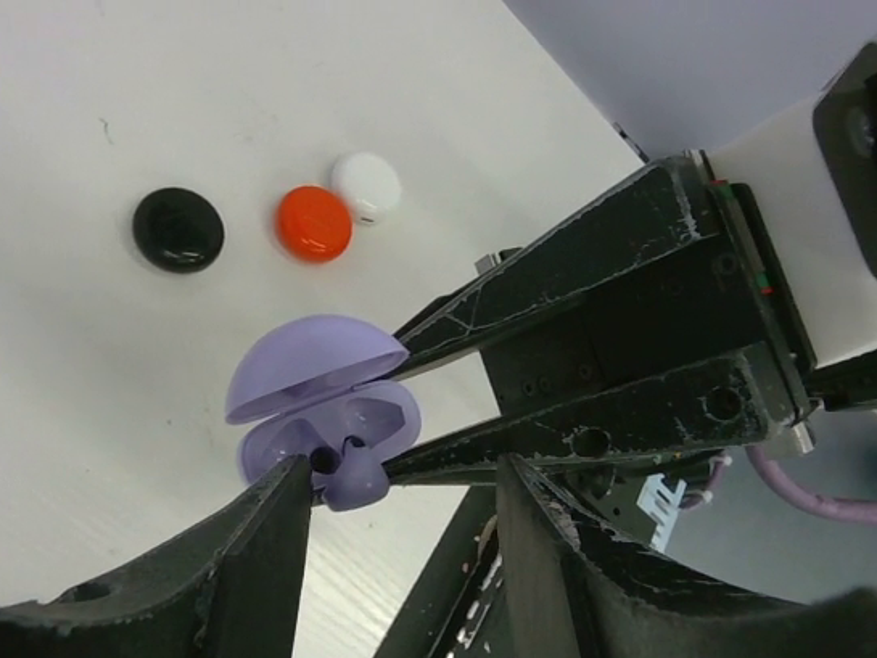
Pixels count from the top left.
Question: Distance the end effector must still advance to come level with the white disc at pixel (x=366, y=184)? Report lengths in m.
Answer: That'd be 0.281m.

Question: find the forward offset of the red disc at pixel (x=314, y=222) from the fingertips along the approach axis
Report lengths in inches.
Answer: 9.5in from the fingertips.

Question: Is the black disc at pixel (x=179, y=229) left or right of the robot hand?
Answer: Left!

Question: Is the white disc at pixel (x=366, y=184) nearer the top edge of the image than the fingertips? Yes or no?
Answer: Yes.

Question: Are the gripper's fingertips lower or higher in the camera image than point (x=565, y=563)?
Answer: In the camera image, the gripper's fingertips appear higher than point (x=565, y=563).

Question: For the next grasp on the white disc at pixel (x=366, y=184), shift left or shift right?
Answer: It's left for the white disc at pixel (x=366, y=184).

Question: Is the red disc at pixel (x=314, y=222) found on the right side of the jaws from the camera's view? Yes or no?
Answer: no

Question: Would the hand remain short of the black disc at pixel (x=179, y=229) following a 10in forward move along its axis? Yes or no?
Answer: no

